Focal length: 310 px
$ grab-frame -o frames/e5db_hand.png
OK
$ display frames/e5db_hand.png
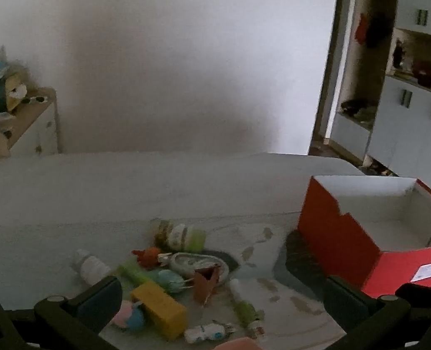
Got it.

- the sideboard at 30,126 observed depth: 88.0cm
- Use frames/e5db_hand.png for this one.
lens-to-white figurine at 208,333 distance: 30.9cm
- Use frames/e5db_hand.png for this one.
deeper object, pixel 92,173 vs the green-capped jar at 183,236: Pixel 92,173
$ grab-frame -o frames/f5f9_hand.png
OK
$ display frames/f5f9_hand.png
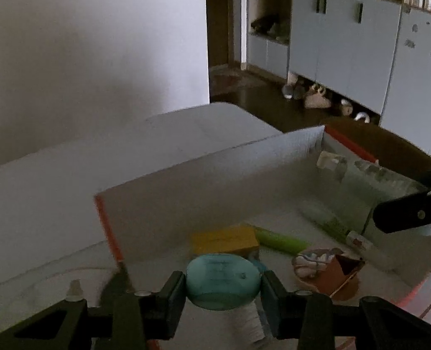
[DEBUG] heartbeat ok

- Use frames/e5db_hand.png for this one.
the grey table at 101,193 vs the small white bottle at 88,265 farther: The grey table
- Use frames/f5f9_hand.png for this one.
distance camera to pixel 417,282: 26.4cm
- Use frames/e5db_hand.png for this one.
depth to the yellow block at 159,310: 31.7cm
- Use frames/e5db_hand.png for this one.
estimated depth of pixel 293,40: 136.0cm
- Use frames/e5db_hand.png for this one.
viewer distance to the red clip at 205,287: 35.5cm
